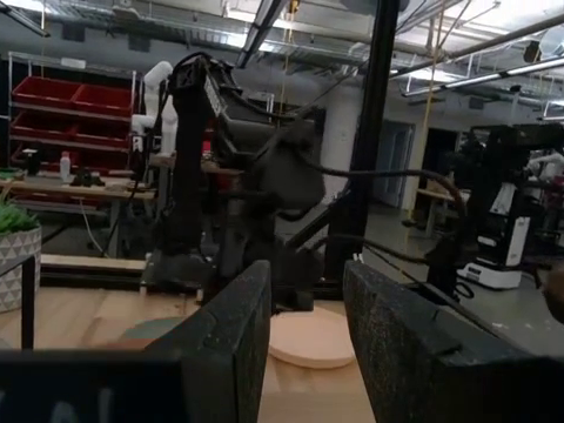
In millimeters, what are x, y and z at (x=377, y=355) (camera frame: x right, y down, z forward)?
(21, 31, 82)

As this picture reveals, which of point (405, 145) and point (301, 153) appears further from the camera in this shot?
point (405, 145)

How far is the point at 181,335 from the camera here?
0.211 feet

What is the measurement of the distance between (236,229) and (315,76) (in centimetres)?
504.8

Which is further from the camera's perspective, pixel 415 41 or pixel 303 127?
pixel 415 41

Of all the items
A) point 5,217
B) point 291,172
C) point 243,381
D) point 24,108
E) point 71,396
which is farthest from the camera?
point 24,108

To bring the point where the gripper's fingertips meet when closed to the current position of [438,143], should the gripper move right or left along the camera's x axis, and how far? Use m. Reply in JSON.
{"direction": "right", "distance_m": 2.037}

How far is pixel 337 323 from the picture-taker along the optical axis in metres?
0.66

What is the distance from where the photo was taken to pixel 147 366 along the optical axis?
3.5 centimetres

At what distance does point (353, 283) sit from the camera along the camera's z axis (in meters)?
0.10

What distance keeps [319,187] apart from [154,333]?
1.167ft

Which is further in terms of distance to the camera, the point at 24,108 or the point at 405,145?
the point at 405,145

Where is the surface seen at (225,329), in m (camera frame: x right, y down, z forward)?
(-0.010, 0.021, 0.066)

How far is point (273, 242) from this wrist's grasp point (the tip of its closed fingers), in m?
0.26

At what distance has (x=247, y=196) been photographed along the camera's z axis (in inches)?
14.04

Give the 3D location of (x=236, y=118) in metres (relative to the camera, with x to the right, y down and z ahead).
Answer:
(-0.050, -0.103, 0.419)

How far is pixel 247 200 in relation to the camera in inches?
14.18

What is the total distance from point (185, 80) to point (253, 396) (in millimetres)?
582

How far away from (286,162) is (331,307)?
48.9 cm

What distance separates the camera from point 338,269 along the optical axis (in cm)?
83.2

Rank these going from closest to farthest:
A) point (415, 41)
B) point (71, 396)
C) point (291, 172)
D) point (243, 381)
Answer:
point (71, 396) < point (243, 381) < point (291, 172) < point (415, 41)

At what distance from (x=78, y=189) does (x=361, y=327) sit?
9.079 feet

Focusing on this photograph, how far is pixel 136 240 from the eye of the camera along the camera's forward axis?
9.931 ft

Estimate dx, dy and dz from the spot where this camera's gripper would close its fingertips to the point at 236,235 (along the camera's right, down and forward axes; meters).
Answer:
(-0.054, 0.004, 0.268)

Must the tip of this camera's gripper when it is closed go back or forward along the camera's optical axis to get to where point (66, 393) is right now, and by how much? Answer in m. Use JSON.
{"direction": "back", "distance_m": 0.075}

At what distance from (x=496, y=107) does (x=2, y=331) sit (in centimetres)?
566.2

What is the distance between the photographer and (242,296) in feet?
0.27
